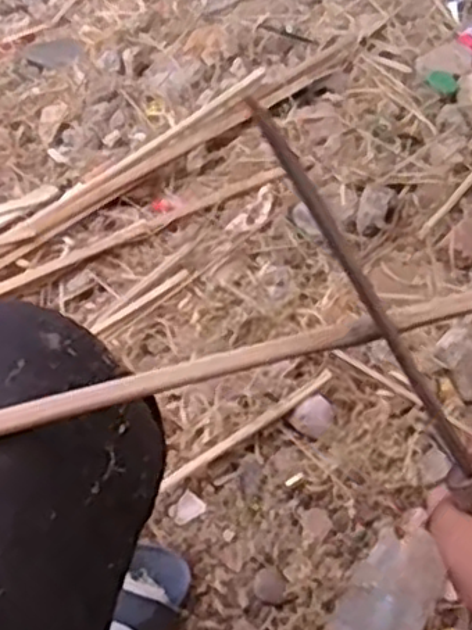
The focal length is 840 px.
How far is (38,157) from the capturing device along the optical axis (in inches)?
44.19

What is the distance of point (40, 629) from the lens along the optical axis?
414 mm

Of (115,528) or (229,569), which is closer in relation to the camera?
(115,528)

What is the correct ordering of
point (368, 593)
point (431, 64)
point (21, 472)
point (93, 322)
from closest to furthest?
point (21, 472) → point (368, 593) → point (93, 322) → point (431, 64)

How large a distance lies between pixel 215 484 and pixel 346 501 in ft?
0.425

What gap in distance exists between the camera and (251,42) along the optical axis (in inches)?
47.15

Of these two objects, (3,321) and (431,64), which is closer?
(3,321)

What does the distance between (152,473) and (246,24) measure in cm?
88.7

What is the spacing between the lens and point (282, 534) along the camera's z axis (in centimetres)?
82.1

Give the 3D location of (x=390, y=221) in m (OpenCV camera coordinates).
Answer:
(0.188, -0.114, 1.009)

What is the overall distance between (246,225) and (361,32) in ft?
1.293

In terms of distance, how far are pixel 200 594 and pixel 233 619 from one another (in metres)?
0.038

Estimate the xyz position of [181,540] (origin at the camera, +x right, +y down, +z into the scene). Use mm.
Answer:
(-52, 217, 824)

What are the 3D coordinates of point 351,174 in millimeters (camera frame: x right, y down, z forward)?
(146, -177, 1050)

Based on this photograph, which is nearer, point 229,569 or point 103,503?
point 103,503

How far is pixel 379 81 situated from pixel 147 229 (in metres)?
0.400

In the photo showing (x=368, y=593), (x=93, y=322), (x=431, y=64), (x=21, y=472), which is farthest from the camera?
(x=431, y=64)

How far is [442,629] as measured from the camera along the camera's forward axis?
30.21 inches

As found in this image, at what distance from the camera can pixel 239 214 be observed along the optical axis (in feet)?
3.375

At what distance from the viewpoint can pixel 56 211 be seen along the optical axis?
40.38 inches

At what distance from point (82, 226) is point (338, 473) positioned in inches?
16.71

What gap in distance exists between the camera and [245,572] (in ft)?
2.657

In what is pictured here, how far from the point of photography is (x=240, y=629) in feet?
2.567
